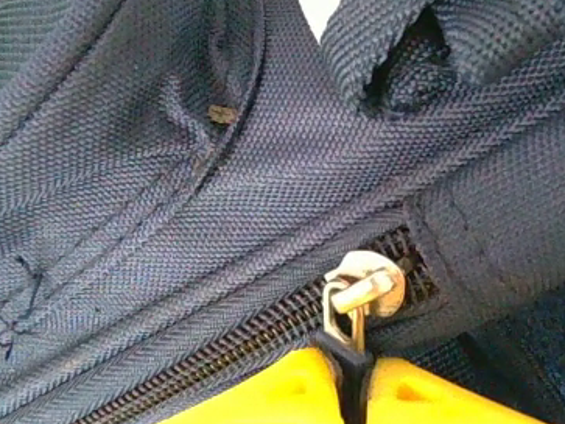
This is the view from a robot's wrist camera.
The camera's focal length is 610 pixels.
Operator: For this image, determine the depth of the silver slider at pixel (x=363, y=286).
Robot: 8.7 centimetres
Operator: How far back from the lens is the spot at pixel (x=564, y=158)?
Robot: 7.7 centimetres
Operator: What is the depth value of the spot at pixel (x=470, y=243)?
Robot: 8.4 centimetres
